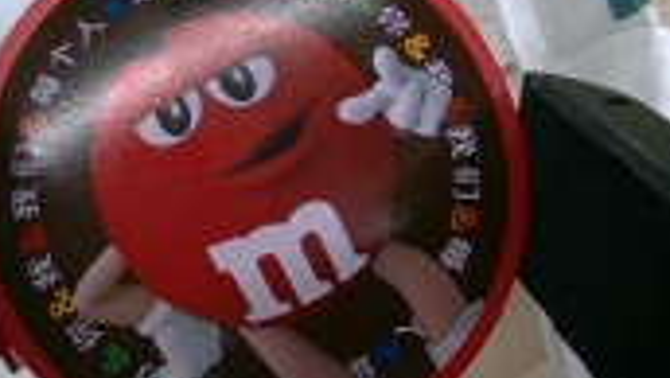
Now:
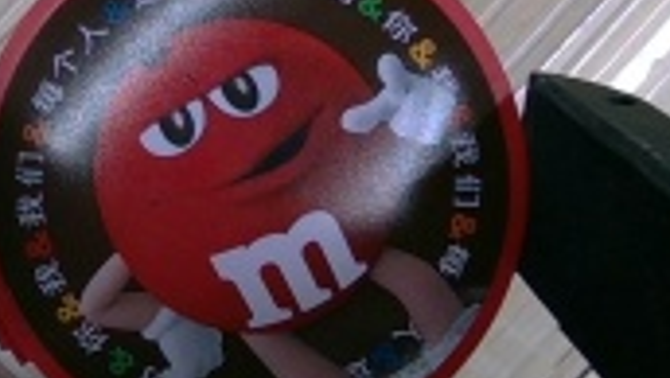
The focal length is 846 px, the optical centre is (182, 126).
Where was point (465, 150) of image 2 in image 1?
moved
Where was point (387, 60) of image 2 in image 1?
moved
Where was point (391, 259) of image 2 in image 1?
moved
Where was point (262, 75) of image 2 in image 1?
moved
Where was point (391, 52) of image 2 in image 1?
moved
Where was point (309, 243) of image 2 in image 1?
moved
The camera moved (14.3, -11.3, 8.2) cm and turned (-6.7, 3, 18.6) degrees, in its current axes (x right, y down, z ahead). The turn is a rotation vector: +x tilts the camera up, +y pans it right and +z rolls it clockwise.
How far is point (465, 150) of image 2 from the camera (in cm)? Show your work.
Same point in image 1: it moved, so can't triangulate
Depth by eye ~ 9.3 cm
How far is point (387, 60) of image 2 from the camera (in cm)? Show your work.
Same point in image 1: it moved, so can't triangulate
Depth by eye ~ 9.3 cm
